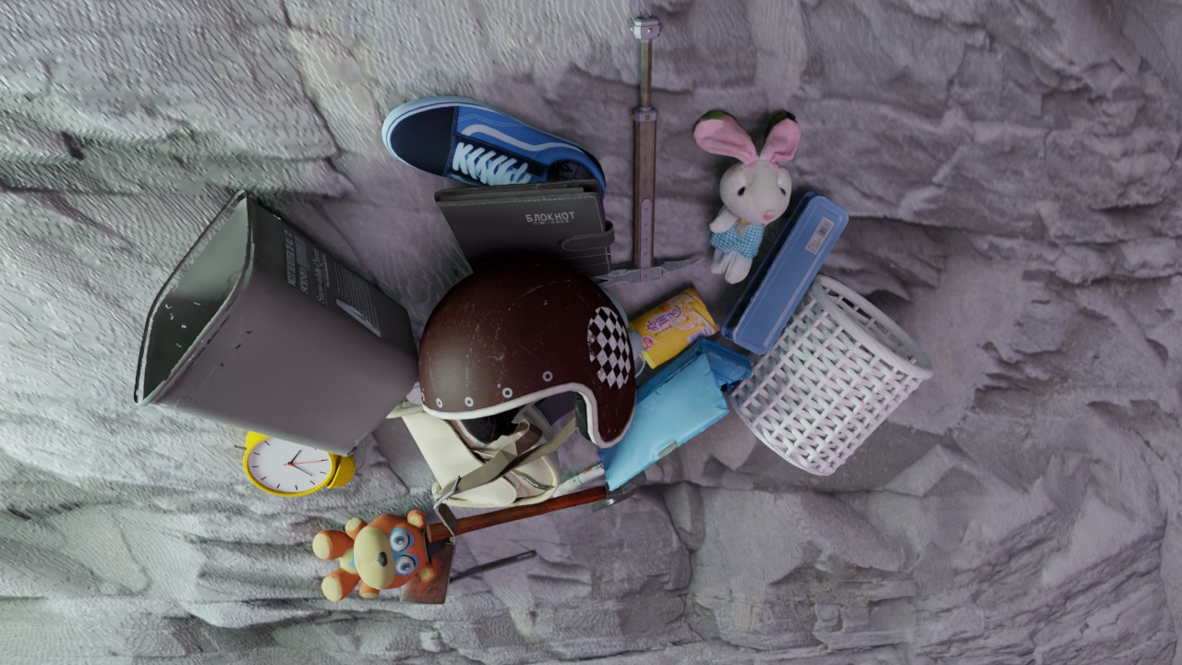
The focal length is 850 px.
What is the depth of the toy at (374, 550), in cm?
116.8
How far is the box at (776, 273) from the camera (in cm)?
105.4
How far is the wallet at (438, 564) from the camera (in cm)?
124.6
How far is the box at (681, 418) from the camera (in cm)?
109.6
